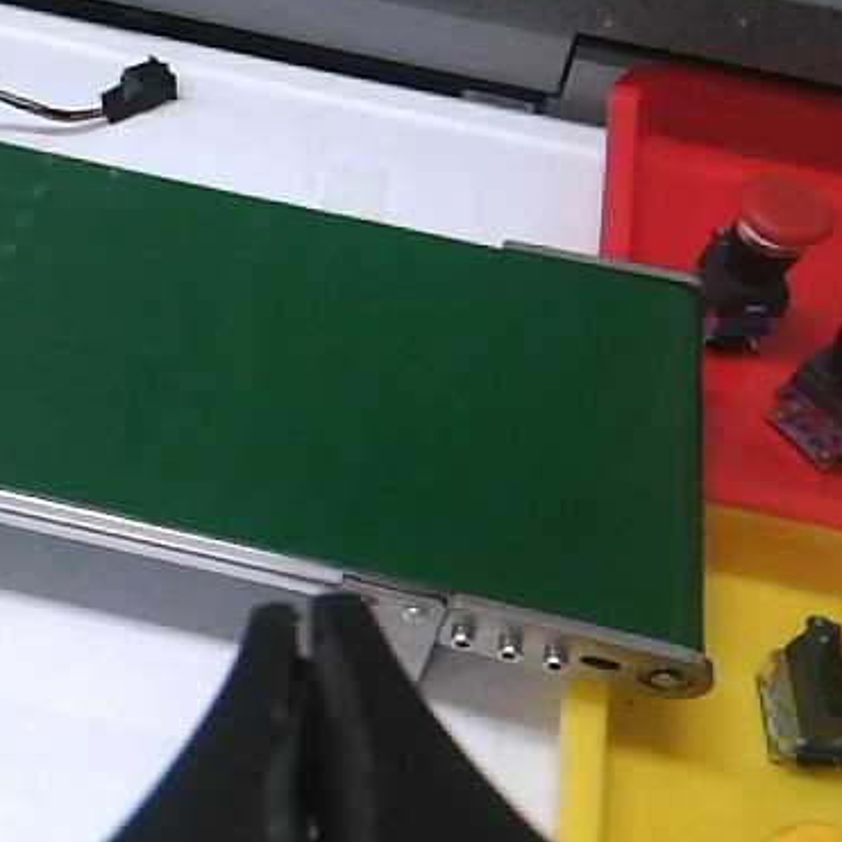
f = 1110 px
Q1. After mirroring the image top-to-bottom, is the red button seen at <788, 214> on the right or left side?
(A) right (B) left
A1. (A) right

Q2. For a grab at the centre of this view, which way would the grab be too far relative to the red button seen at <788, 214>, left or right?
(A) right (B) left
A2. (B) left

